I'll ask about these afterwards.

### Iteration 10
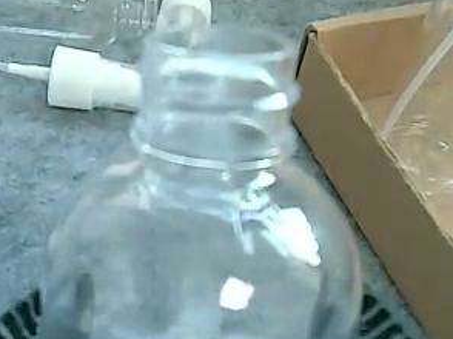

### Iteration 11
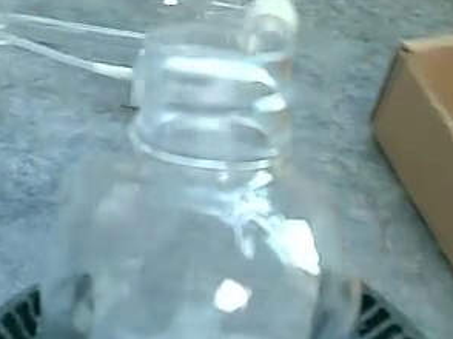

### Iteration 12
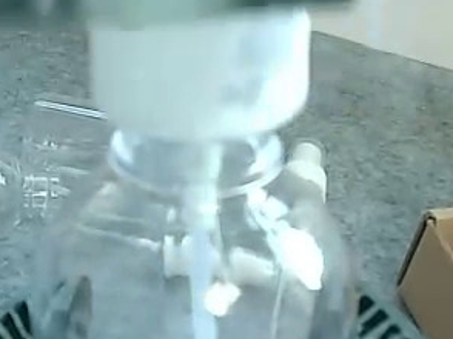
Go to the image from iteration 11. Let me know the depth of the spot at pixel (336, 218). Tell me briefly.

That's 0.249 meters.

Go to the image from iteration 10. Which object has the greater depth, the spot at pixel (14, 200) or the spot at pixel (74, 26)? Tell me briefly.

The spot at pixel (74, 26) is deeper.

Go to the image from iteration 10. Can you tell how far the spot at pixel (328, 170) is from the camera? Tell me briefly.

The camera is 0.255 meters from the spot at pixel (328, 170).

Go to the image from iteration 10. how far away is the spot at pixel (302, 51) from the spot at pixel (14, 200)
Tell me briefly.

Just about 0.116 meters.

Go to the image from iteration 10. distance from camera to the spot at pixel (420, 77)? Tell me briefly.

Its depth is about 0.230 meters.

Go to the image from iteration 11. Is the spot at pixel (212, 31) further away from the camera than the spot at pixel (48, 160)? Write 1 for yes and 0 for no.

1

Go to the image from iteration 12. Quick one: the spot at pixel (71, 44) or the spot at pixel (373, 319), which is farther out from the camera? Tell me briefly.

It's the spot at pixel (71, 44).

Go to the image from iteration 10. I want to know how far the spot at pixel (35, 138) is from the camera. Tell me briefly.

Maybe 0.255 meters.

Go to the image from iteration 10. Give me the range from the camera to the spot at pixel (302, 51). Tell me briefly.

0.256 meters from the camera.

